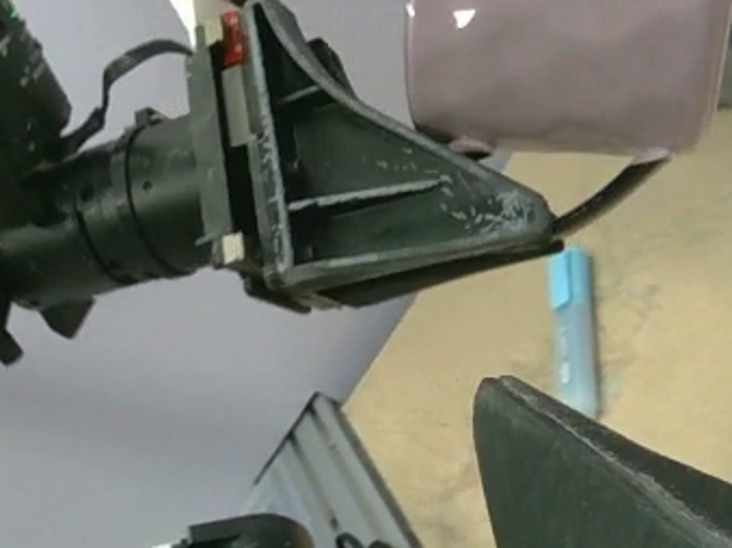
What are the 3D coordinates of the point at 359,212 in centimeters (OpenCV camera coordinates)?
(-0.3, -1.9, 30.4)

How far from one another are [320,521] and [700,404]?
1.038ft

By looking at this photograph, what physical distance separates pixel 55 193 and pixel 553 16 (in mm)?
182

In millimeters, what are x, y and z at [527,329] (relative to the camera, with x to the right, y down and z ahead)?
(98, 35, 614)

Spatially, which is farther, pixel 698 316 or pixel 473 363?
pixel 473 363

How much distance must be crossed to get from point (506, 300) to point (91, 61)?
0.33 m

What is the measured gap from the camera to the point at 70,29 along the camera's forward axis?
633 mm

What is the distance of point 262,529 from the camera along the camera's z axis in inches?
19.26

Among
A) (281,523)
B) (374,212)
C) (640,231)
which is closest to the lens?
(374,212)

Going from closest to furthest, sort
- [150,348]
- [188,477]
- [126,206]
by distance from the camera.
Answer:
[126,206], [150,348], [188,477]

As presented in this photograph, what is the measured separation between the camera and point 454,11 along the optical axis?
0.918ft

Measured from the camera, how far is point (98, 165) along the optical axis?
1.095 feet

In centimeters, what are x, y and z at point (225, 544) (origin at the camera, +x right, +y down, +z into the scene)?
(-7.4, 14.2, 48.1)

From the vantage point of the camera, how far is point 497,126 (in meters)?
0.29

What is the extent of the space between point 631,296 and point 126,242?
0.32 metres

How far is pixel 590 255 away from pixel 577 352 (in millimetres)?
78

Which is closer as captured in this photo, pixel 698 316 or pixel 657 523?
pixel 657 523

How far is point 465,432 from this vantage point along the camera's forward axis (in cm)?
61.7

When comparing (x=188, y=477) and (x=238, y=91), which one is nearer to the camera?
(x=238, y=91)

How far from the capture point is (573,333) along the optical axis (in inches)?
22.05

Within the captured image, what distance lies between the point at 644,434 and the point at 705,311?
6.9 centimetres

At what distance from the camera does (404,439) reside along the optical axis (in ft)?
2.19

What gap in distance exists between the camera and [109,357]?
0.73m
